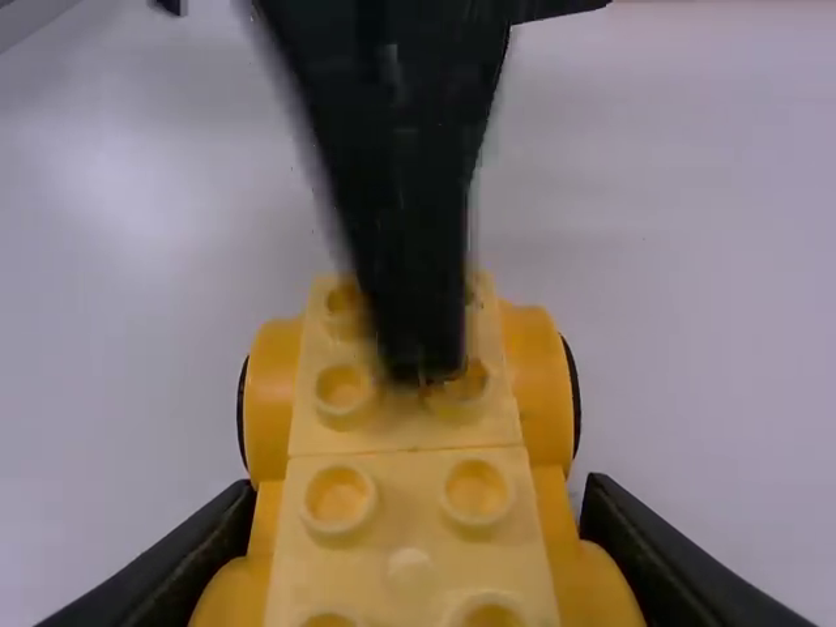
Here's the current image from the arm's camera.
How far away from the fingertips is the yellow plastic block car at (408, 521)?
The gap between the jaw tips and the yellow plastic block car at (408, 521) is about 3.4 cm.

